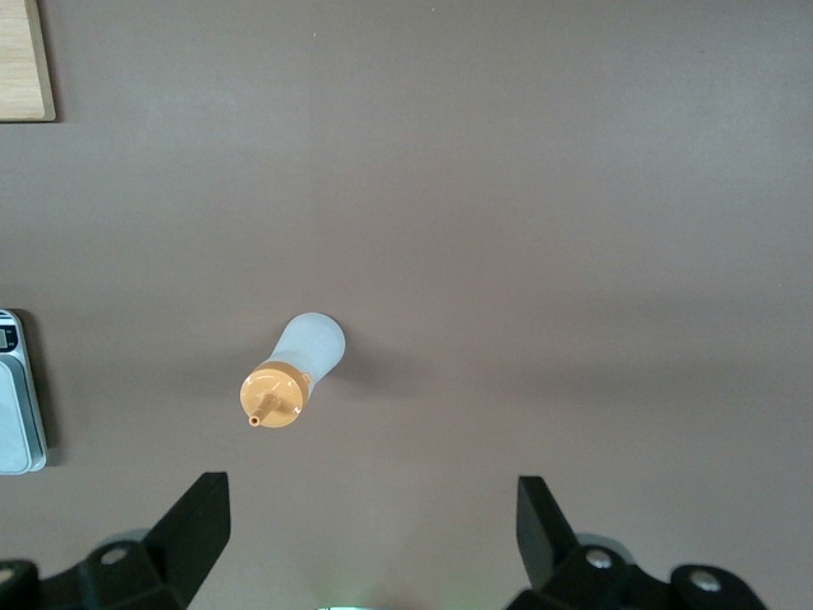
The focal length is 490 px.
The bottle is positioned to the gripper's left.
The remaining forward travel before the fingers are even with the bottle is 23 cm.
